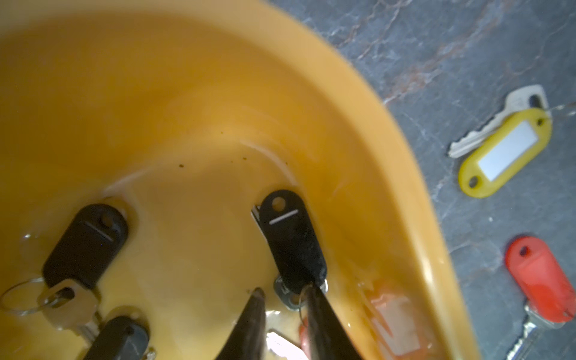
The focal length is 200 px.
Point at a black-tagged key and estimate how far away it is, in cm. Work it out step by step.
Location: (91, 243)
Opposite edges: (67, 278), (114, 208)
Apparent span = sqrt((114 - 67)**2 + (278 - 208)**2) = 84 px
Physical span ~ 3.8 cm
Depth = focal length * physical span / apparent span = 200 * 3.8 / 84 = 9.0 cm
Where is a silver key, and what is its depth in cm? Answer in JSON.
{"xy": [73, 313], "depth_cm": 9.4}
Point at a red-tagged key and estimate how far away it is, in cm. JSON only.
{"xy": [523, 261], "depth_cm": 10.6}
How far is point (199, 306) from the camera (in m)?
0.099
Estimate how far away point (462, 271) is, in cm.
10.8
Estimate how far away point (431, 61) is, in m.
0.095
